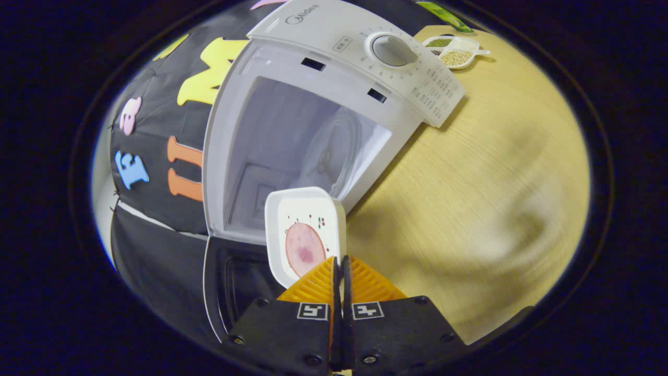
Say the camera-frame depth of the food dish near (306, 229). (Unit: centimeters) 20.1cm
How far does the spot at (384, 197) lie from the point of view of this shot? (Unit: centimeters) 24.2cm
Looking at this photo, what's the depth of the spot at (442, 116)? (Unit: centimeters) 13.7cm
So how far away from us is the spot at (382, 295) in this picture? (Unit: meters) 0.081m
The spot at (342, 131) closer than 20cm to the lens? No
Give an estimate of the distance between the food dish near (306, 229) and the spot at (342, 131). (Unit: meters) 0.231m
